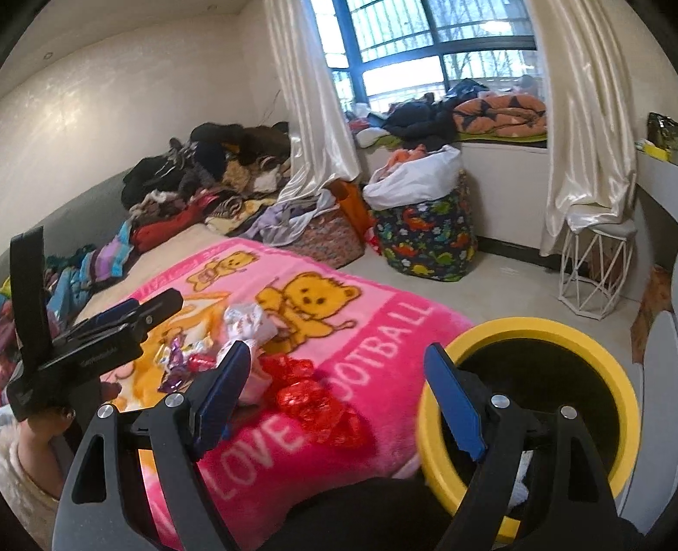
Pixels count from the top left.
Relative to the camera, the point at 353,98 sits at a depth of 2.217m.
The estimated depth of the point at 361,240 from the camera is 1.738m.
distance from the point at 361,240 to the point at 353,98 is roughly 1.594m
In camera coordinates, the point at 564,305 has a depth of 0.886m.
The actual distance between the point at 450,406 and the point at 538,139 is close to 1.379m.
Straight-line distance, the point at 487,307 to the point at 535,142: 0.842m.
